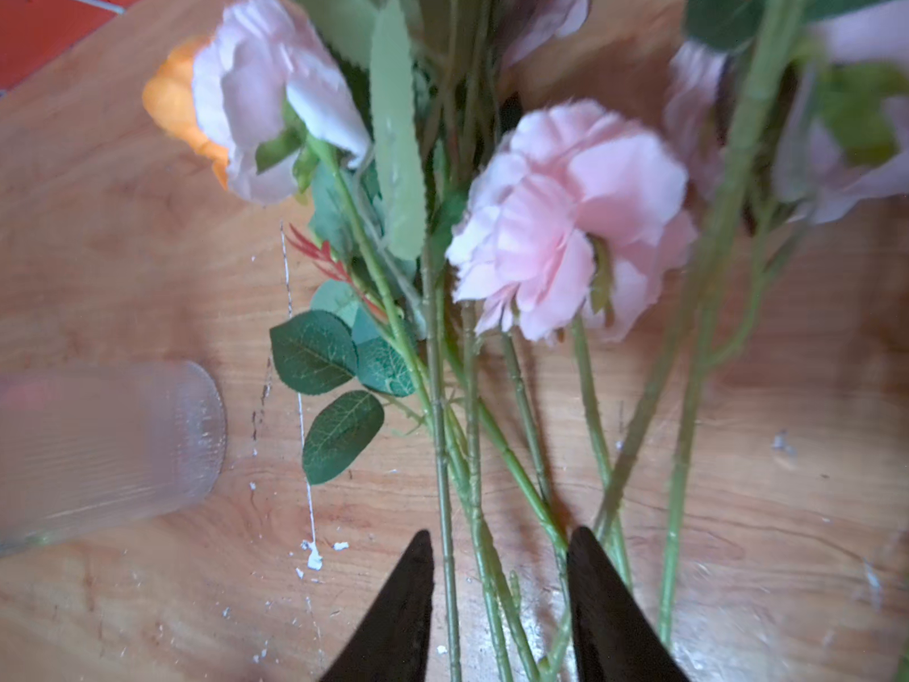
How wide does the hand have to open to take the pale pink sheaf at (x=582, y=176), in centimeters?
6 cm, roughly.

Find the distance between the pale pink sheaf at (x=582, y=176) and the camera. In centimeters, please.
About 10 cm from the camera.

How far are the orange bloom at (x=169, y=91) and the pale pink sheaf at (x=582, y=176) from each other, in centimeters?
They're about 20 cm apart.

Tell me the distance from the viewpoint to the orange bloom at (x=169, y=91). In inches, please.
Maybe 7 in.

